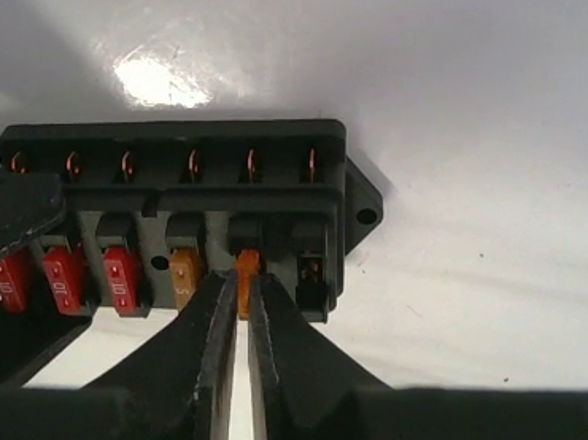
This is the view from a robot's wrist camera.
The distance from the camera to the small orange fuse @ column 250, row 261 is 14.9 cm.
